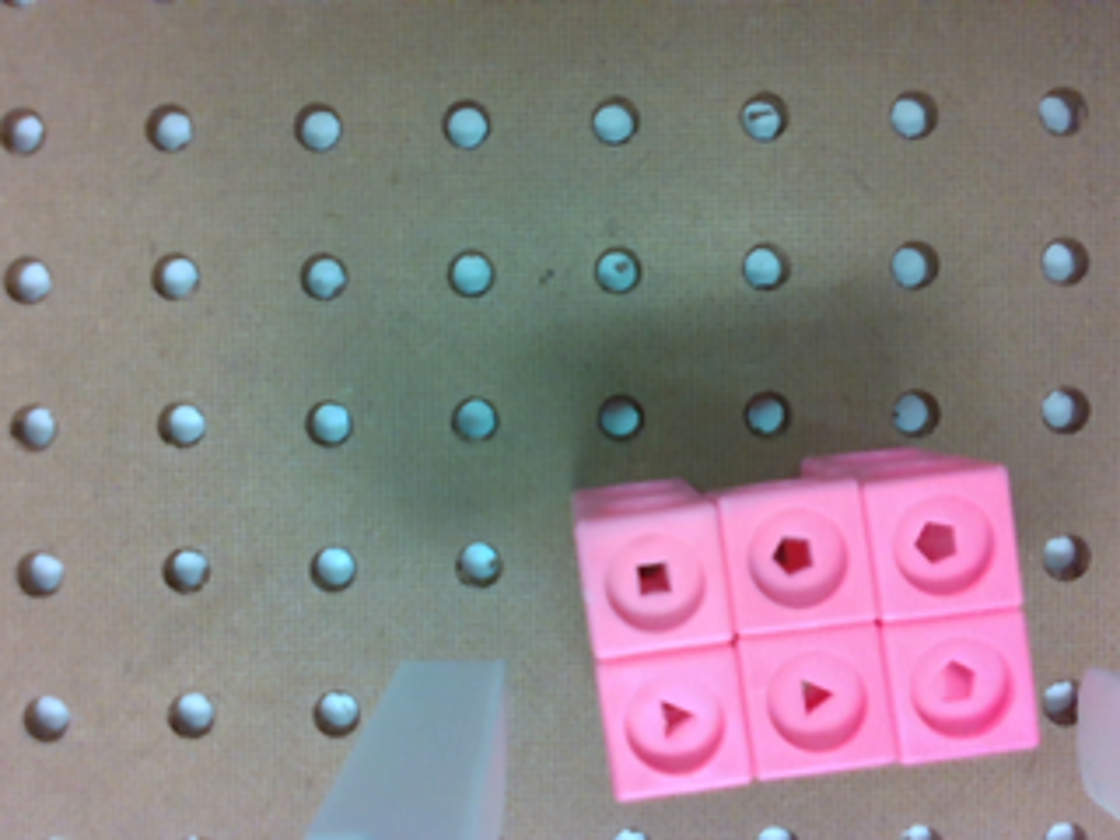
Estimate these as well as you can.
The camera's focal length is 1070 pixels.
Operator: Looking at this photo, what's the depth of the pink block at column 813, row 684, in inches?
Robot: 5.8 in
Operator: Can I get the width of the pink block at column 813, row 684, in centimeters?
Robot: 1.9 cm
